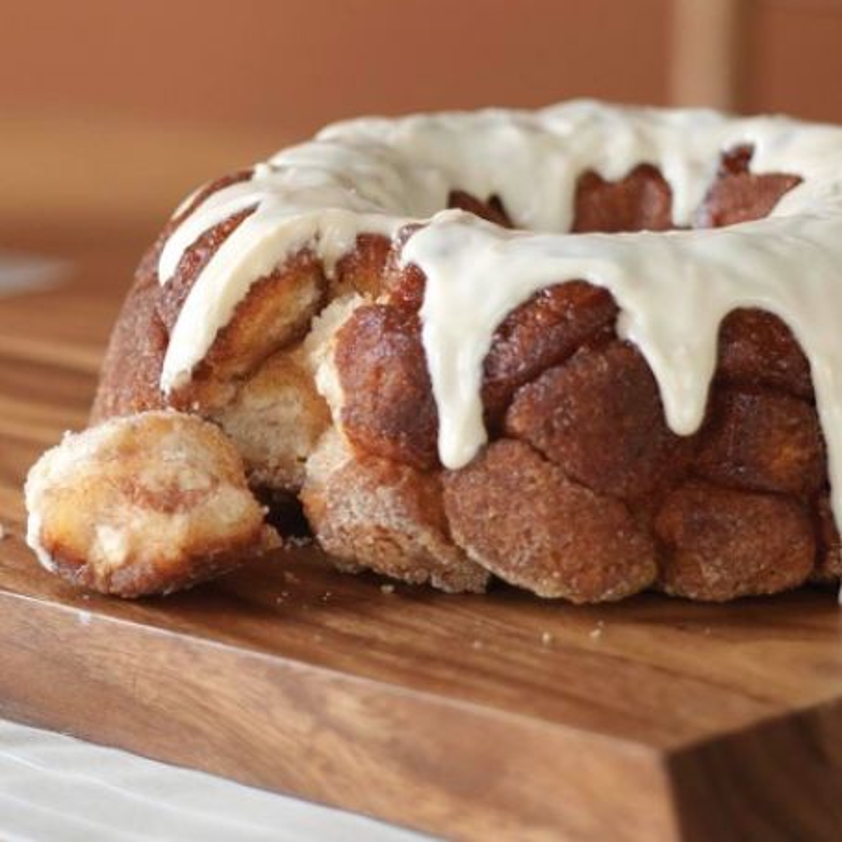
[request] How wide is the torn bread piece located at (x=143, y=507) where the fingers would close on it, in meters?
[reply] Roughly 0.055 meters.
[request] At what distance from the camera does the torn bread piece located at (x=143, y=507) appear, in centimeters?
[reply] Roughly 77.6 centimeters.
